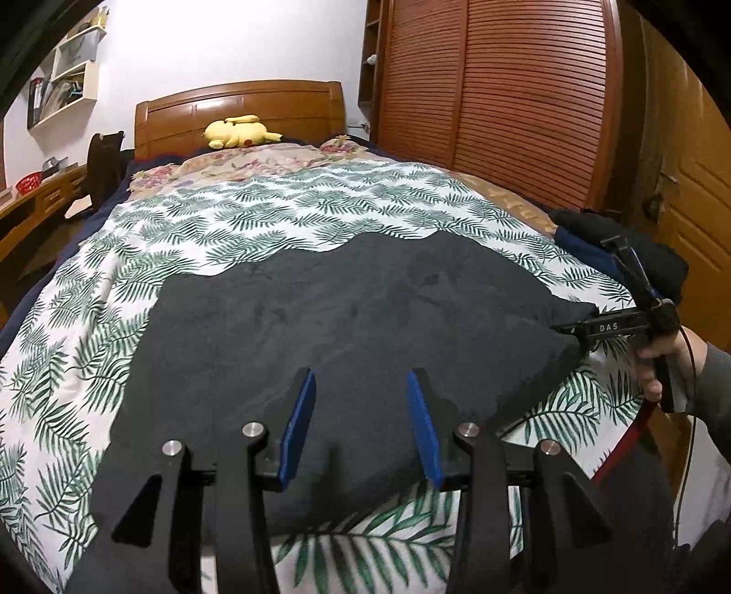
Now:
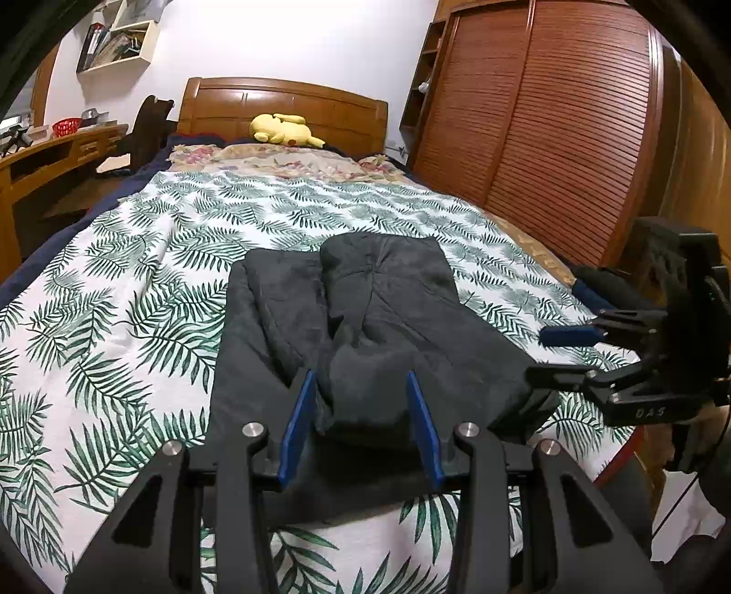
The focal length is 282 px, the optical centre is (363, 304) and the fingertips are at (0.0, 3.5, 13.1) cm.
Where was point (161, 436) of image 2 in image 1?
[92, 470]
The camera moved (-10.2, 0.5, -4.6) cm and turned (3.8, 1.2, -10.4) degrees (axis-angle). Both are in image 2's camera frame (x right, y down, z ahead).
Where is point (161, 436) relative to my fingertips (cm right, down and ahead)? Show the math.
In image 1: (92, 470)
Lens distortion: too large to triangulate
Depth by eye ≈ 14.9 cm
Right of the camera ≈ -14.8 cm
Down from the camera ≈ 9.7 cm
From the fingertips = (right, down, depth) − fingertips = (-14.8, 9.7, 14.9) − (0.0, 3.5, 13.1) = (-14.8, 6.2, 1.8) cm
Would closing now pinch that exact spot? no
